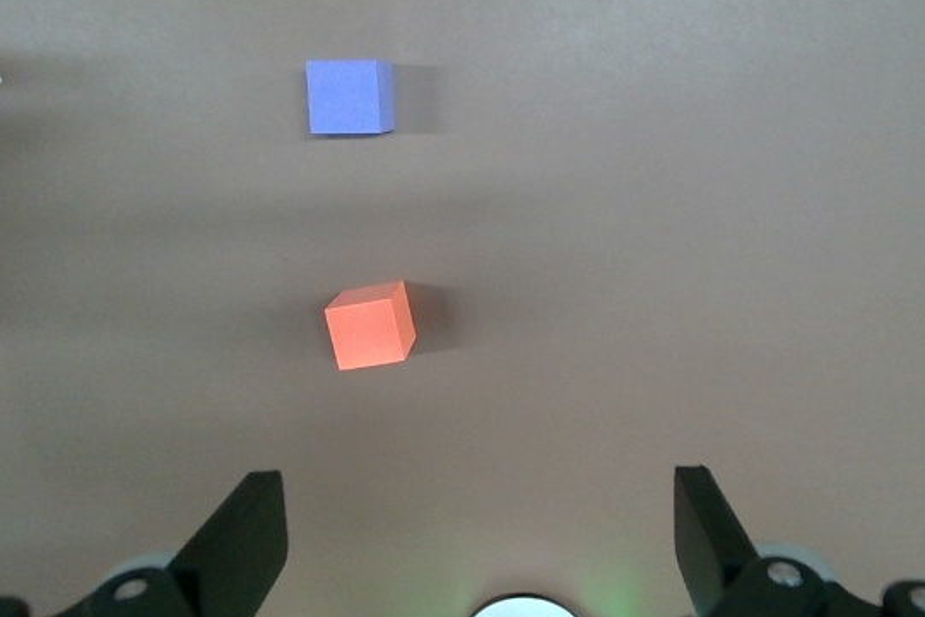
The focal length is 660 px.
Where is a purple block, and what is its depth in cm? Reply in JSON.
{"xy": [347, 96], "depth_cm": 55.2}
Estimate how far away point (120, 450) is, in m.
0.70
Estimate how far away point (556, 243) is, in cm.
64.1
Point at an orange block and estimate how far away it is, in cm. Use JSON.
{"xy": [371, 327], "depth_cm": 59.3}
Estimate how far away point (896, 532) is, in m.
0.71
